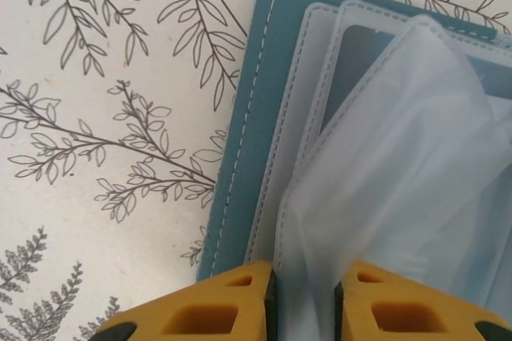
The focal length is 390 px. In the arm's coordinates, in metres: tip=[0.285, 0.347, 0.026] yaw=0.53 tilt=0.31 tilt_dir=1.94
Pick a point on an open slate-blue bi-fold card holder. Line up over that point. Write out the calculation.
Open slate-blue bi-fold card holder: at (251, 117)
Spot straight below the gripper: (304, 279)
Offset right in the image ≈ -0.012 m
Offset up in the image ≈ 0.037 m
Image right, in the arm's axes = (cos(yaw), sin(yaw)) = (cos(0.53), sin(0.53)) = (0.863, 0.506)
Image up, in the arm's axes = (-sin(yaw), cos(yaw)) = (-0.506, 0.863)
Move = offset right × image right + offset up × image up = -0.012 × (0.863, 0.506) + 0.037 × (-0.506, 0.863) = (-0.029, 0.026) m
Goal = tip + move = (0.285, 0.347) + (-0.029, 0.026) = (0.256, 0.373) m
Distance to move = √((-0.029)² + 0.026²) = 0.039 m
Lined up already (within 0.02 m)? 0.039 ≥ 0.02, so no
